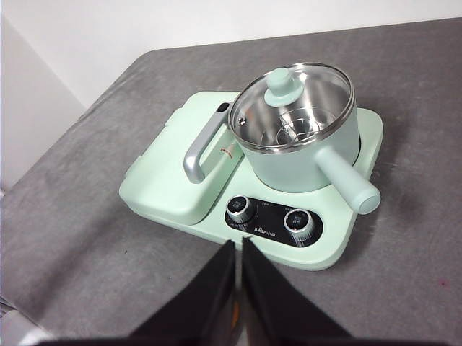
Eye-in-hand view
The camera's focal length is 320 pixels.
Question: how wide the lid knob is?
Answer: About 1.7 in.

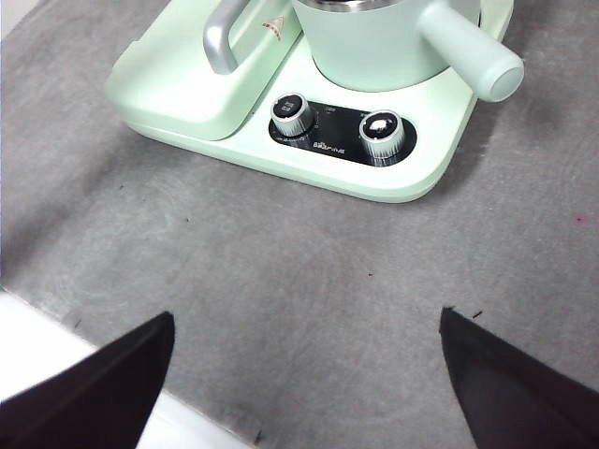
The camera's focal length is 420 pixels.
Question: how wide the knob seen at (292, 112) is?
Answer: About 1.3 in.

